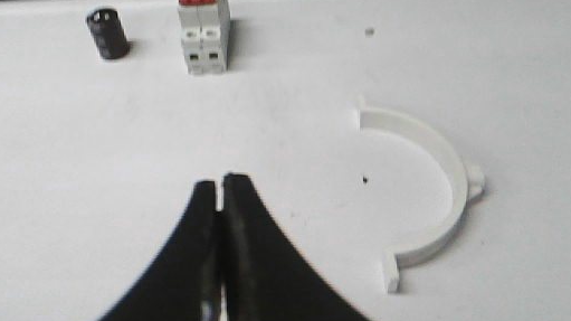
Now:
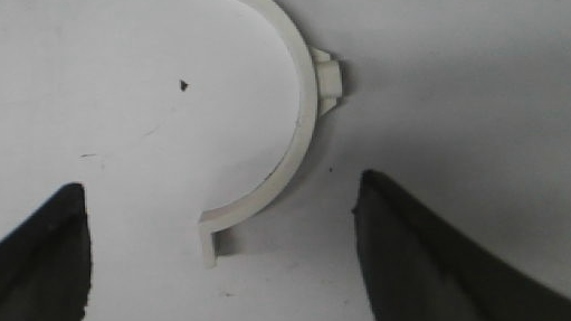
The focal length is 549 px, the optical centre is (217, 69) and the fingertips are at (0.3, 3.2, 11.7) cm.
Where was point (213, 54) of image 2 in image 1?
[386, 164]
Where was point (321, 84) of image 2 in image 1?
[469, 173]
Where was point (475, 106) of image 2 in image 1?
out of view
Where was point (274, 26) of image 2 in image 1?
[429, 152]
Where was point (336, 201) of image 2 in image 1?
[490, 264]
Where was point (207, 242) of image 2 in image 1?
[389, 264]
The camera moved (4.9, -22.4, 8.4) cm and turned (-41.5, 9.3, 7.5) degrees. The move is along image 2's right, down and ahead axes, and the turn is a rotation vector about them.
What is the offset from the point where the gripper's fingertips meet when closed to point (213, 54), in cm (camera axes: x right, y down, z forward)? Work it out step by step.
In image 1: (386, 164)
Lens distortion: small
Corrected for the turn = (386, 164) rotated by (41.5, -9.3, -7.5) degrees = (291, -287)
Shift in y = -287 - 54 = -341 px
Pixels from centre = -287 - 69 = -356 px
Depth = (focal length · move down - pixels from centre · move ahead) / shift = (549 · (-22.4) - (-356) · 8.4) / (-341) = (-12297.6 - (-2990.4)) / (-341) = -9307.2 / (-341) = 27.3 cm
Right of the camera = (x - centre x) · depth / focal length = (213 - 217) · 27.3 / 549 = -0.2 cm
Down from the camera = (y - centre y) · depth / focal length = (54 - 69) · 27.3 / 549 = -0.7 cm
From the fingertips = (right, down, depth) - fingertips = (-0.2, -0.7, 27.3) - (0.3, 3.2, 11.7) = (-0.5, -3.9, 15.6) cm
Between the fingers? no
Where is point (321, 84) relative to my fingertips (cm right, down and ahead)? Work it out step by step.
In image 1: (469, 173)
Lens distortion: small
Corrected for the turn = (469, 173) rotated by (41.5, -9.3, -7.5) degrees = (379, -285)
Shift in y = -285 - 84 = -369 px
Pixels from centre = -285 - 69 = -354 px
Depth = (focal length · move down - pixels from centre · move ahead) / shift = (549 · (-22.4) - (-354) · 8.4) / (-369) = (-12297.6 - (-2973.6)) / (-369) = -9324 / (-369) = 25.3 cm
Right of the camera = (x - centre x) · depth / focal length = (321 - 217) · 25.3 / 549 = 4.8 cm
Down from the camera = (y - centre y) · depth / focal length = (84 - 69) · 25.3 / 549 = 0.7 cm
From the fingertips = (right, down, depth) - fingertips = (4.8, 0.7, 25.3) - (0.3, 3.2, 11.7) = (4.5, -2.5, 13.6) cm
Between the fingers? no
